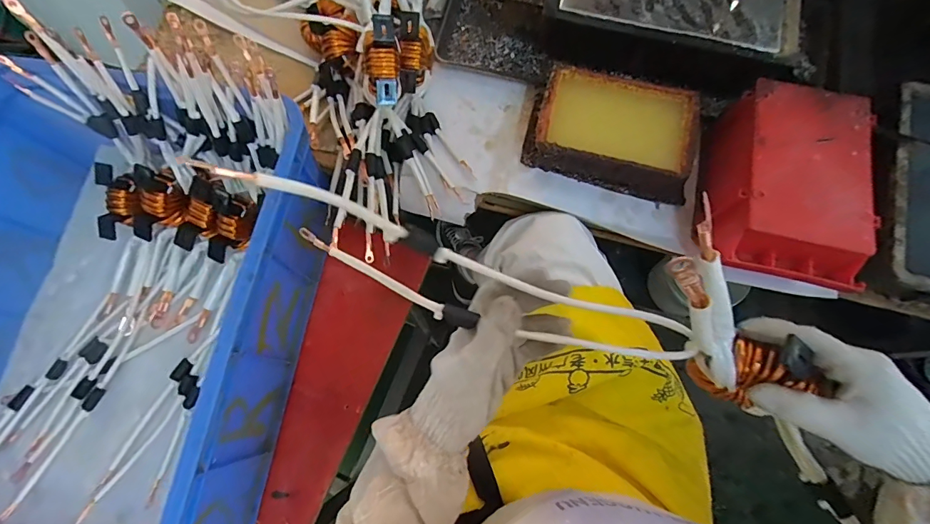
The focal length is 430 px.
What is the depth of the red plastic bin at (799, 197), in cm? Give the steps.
Edge pixels: (788, 82), (789, 279)
Physical size ≈ 24.0 cm
Apparent size = sqrt((789 - 788)^2 + (279 - 82)^2) = 197 px
Distance from the camera = focal length * physical size / apparent size = 430 * 24.0 / 197 = 52.4 cm
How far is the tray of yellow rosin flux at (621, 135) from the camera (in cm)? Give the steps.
Edge pixels: (532, 111), (698, 149)
Physical size ≈ 23.3 cm
Apparent size = sqrt((698 - 532)^2 + (149 - 111)^2) = 170 px
Distance from the camera = focal length * physical size / apparent size = 430 * 23.3 / 170 = 58.9 cm
